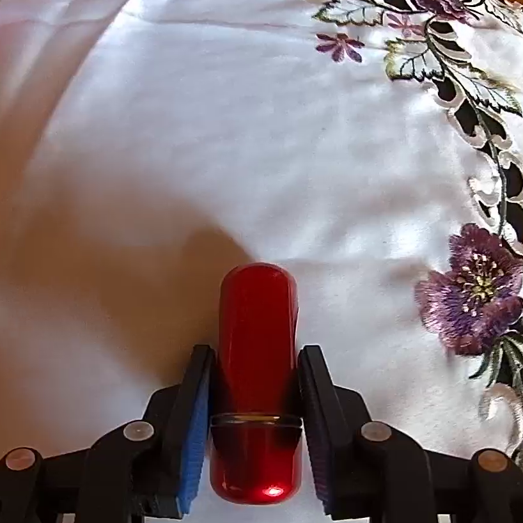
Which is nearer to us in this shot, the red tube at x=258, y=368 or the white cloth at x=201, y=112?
The red tube.
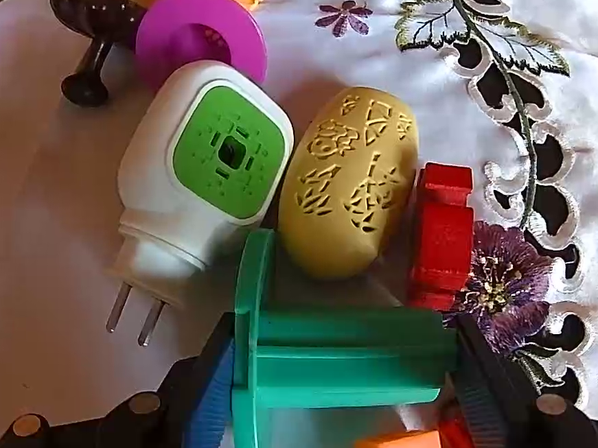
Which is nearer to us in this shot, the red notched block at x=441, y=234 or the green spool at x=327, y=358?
The green spool.
